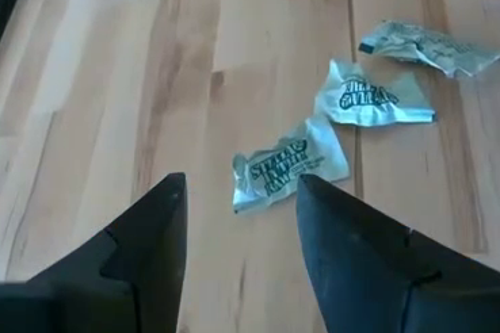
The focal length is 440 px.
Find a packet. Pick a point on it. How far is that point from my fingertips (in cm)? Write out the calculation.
Where the fingertips would meet: at (243, 193), depth ≈ 11.0 cm
Packet: at (305, 152), depth ≈ 21.0 cm
Ahead = object depth - fingertip depth = 21.0 - 11.0 = 10.0 cm
Right of the fingertips ≈ 3.9 cm
Down from the fingertips ≈ -0.2 cm
Distance = √(ahead² + right² + down²) = √(10.0² + 3.9² + (-0.2)²) = 10.7 cm
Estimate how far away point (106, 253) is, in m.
0.066
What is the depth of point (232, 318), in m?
0.196
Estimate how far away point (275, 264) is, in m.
0.197
